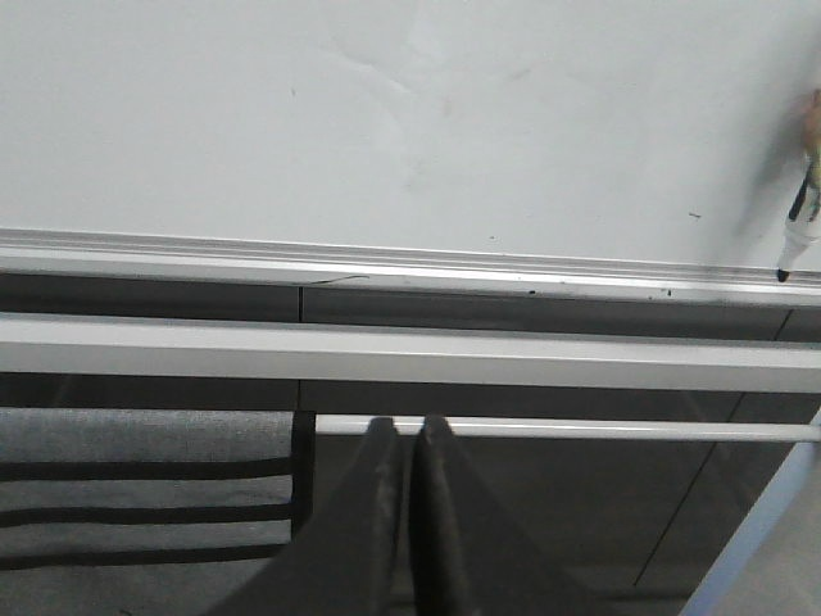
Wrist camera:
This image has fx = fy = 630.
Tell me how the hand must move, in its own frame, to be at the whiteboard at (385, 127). 0.007 m to the left, then 0.043 m up, then 0.145 m forward
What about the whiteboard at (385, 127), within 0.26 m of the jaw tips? Yep
